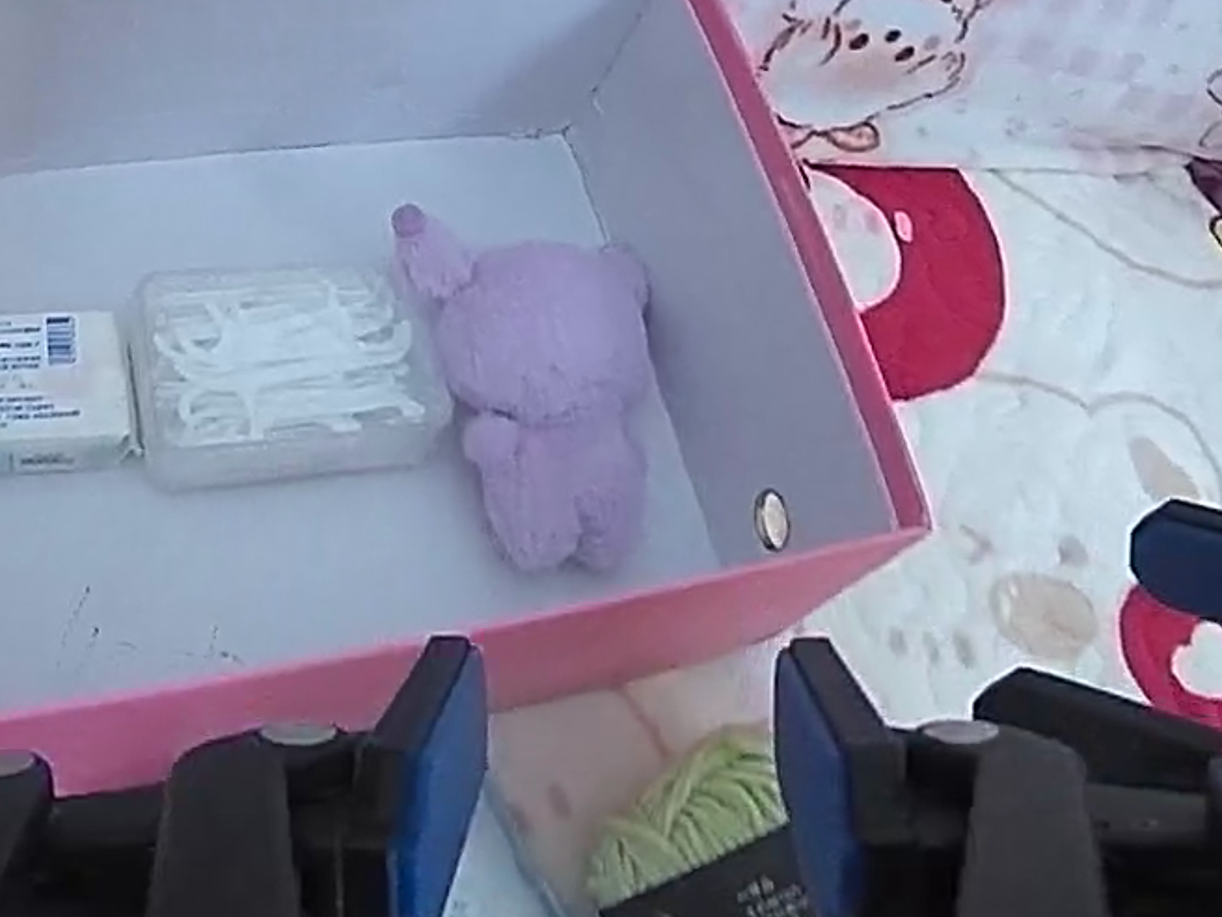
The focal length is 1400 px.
Compared with the pink box at pixel (308, 671), the purple plush at pixel (550, 401) is, in distance from the camera, farther.
Compared with the pink box at pixel (308, 671), the purple plush at pixel (550, 401) sits to the right in the photo.
The answer for where the purple plush at pixel (550, 401) is vertically in the image relative to the pink box at pixel (308, 671) is up.
